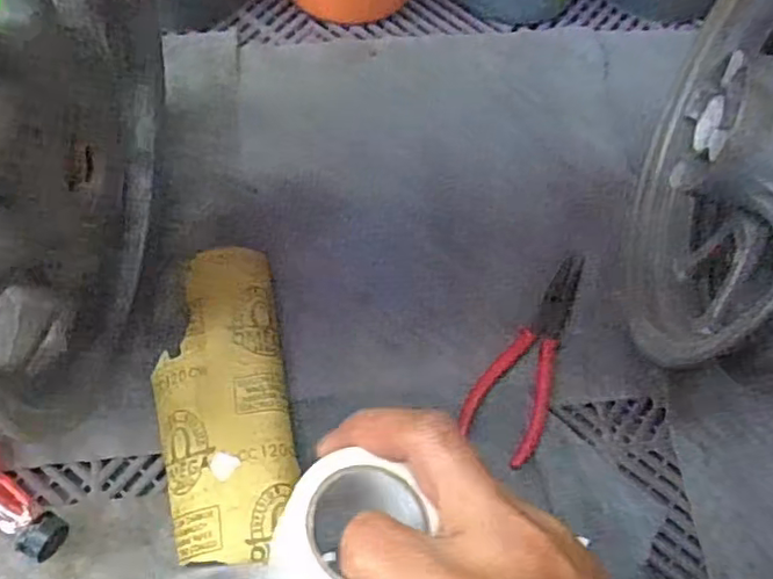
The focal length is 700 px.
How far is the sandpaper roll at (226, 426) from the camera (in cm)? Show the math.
Edge pixels: (200, 253), (245, 564)
Real span across the view: about 23.3 cm
Span in pixels = sqrt((245 - 200)^2 + (564 - 253)^2) = 314 px
Depth = focal length * real span / span in pixels = 700 * 23.3 / 314 = 51.9 cm
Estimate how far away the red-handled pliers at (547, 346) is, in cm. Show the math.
Edge pixels: (577, 255), (514, 468)
Real span across the view: about 18.3 cm
Span in pixels = sqrt((577 - 514)^2 + (468 - 255)^2) = 222 px
Depth = focal length * real span / span in pixels = 700 * 18.3 / 222 = 57.7 cm
